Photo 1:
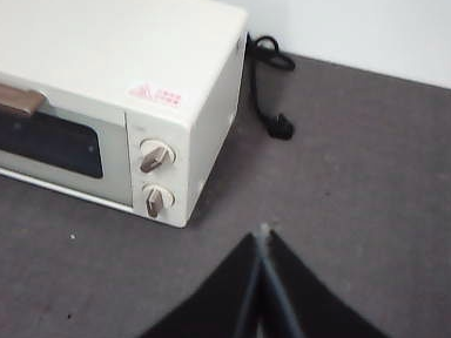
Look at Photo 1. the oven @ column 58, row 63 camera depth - 52.5 centimeters.
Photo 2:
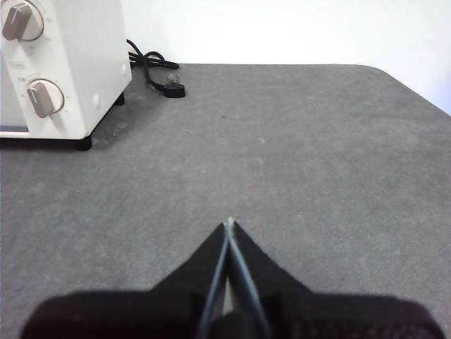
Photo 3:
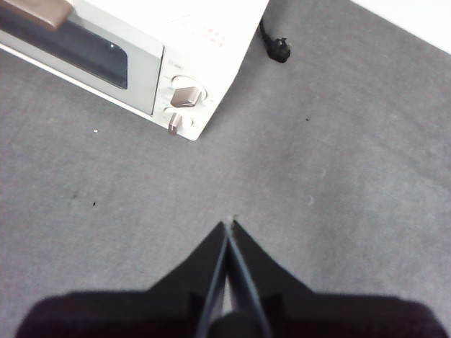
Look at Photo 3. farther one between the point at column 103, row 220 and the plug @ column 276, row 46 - The plug @ column 276, row 46.
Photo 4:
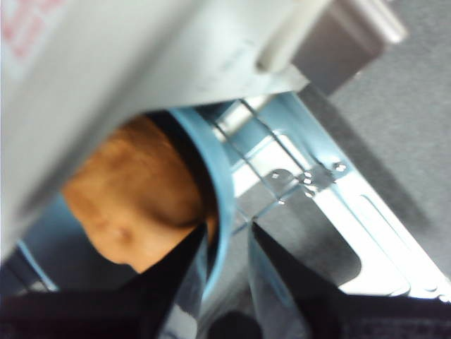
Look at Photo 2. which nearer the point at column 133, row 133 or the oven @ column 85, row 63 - The oven @ column 85, row 63.
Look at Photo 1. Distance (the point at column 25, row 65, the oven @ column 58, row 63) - 2.9 centimeters.
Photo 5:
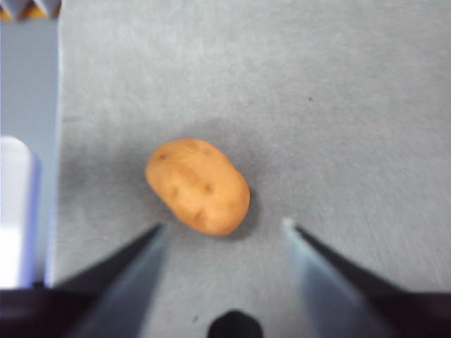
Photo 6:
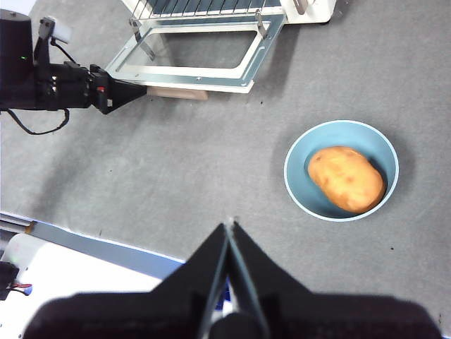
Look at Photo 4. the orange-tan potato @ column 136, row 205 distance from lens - 13.7 centimeters.
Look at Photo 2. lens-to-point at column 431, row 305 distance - 23.8 centimeters.
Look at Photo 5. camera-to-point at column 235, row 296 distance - 25.0 centimeters.
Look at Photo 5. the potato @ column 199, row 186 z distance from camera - 22.7 centimeters.
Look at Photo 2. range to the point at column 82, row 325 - 5.2 centimeters.
